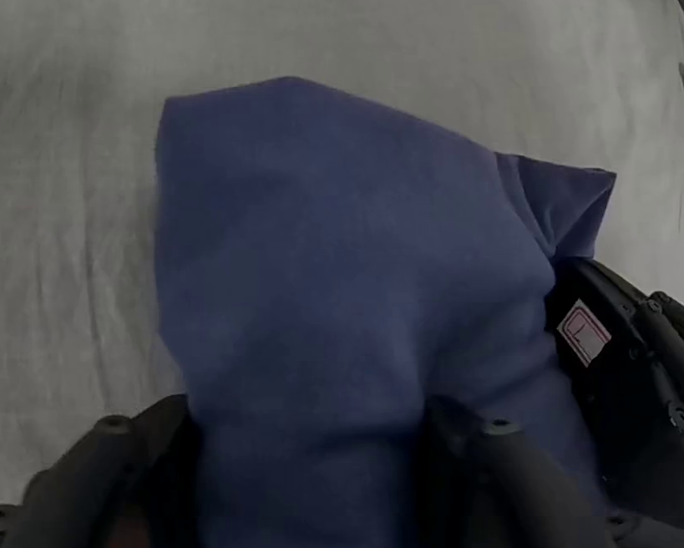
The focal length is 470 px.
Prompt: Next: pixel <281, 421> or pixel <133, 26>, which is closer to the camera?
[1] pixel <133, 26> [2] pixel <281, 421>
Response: 2

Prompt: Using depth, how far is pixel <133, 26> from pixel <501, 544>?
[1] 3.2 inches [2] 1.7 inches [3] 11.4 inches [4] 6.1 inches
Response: 4

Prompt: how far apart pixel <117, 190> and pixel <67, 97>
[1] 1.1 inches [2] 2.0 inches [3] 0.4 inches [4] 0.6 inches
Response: 1

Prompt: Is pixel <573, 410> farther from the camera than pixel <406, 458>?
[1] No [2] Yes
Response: 2

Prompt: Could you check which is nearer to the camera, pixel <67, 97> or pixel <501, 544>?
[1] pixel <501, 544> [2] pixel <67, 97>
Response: 1

